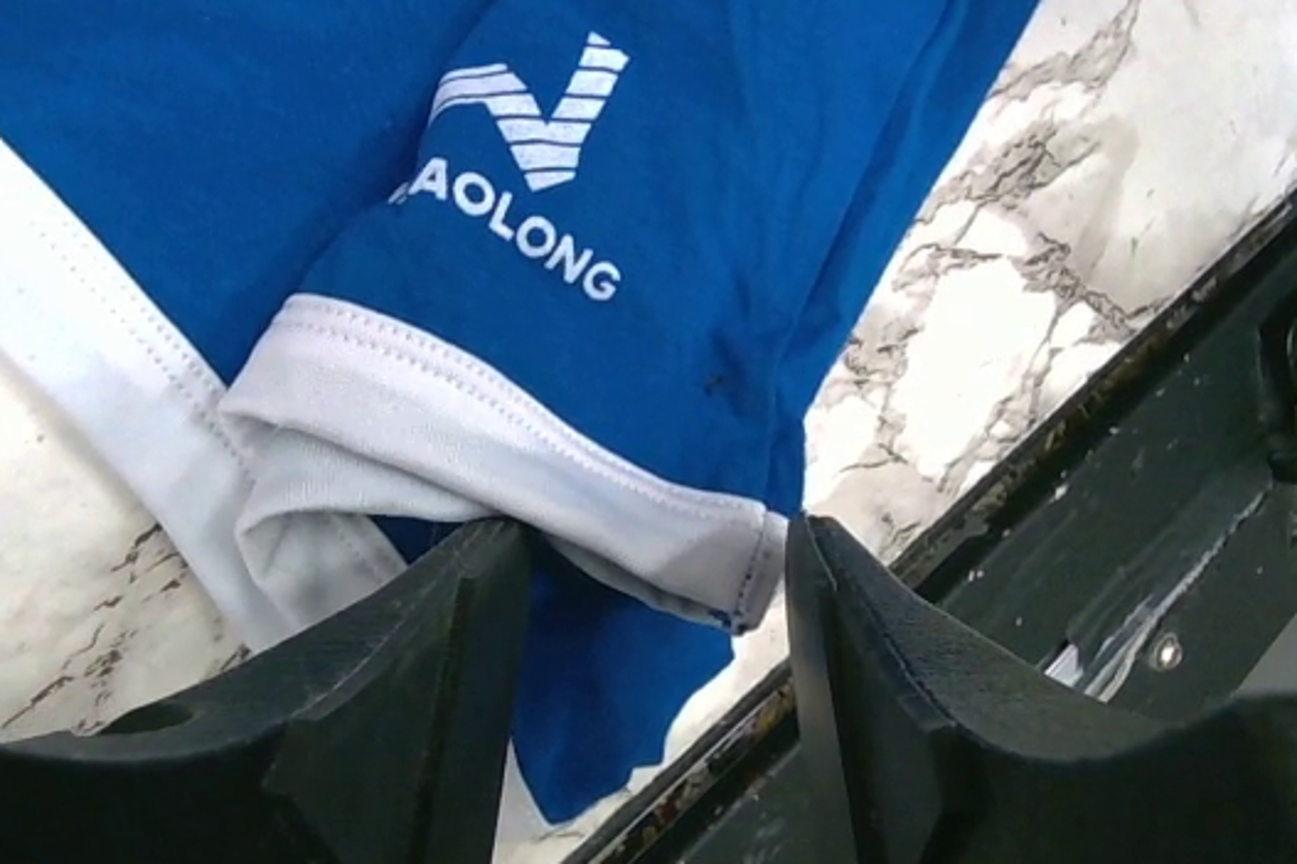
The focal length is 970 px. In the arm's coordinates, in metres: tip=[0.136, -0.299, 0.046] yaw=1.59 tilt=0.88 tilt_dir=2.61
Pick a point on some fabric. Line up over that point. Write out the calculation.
Fabric: pixel (481, 156)
Spot straight below the gripper: (652, 536)
Gap right in the picture ≈ -0.020 m
Gap up in the picture ≈ 0.057 m
Picture right, in the arm's axes = (cos(yaw), sin(yaw)) = (cos(1.59), sin(1.59)) = (-0.019, 1.000)
Picture up, in the arm's axes = (-sin(yaw), cos(yaw)) = (-1.000, -0.019)
Move = gap right × picture right + gap up × picture up = -0.020 × (-0.019, 1.000) + 0.057 × (-1.000, -0.019) = (-0.057, -0.021) m
New position = tip + move = (0.136, -0.299) + (-0.057, -0.021) = (0.079, -0.320) m
Length of the move = √((-0.057)² + (-0.021)²) = 0.061 m
Lined up already (within 0.02 m)? 0.061 ≥ 0.02, so no
